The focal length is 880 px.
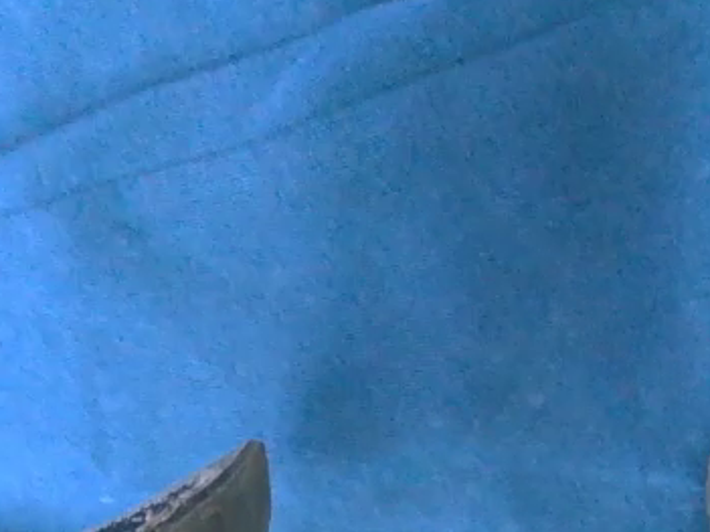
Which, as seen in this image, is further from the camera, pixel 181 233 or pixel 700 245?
pixel 181 233

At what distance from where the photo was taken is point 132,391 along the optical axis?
177 mm

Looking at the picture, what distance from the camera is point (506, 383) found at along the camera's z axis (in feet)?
0.495

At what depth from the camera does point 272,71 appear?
0.150 metres

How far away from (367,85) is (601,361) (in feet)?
0.196

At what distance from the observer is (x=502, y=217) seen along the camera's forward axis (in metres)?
0.145

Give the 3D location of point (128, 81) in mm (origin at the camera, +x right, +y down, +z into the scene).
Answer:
(-37, -31, 161)

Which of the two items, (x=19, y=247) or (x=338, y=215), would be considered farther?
(x=19, y=247)

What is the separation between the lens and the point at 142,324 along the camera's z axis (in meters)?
0.171

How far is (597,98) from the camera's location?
0.443 ft

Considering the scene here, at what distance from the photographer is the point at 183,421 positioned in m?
0.174

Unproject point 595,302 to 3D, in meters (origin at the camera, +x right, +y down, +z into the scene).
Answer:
(0.041, 0.006, 0.143)

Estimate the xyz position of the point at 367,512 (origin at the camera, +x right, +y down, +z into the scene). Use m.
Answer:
(0.003, 0.046, 0.163)

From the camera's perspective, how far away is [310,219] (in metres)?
0.155

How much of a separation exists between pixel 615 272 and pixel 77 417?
110 mm

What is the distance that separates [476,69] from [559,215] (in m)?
0.027

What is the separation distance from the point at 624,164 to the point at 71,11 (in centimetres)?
9.6

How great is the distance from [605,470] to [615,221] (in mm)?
44

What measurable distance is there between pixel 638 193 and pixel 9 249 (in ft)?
0.382

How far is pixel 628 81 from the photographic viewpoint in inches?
5.22
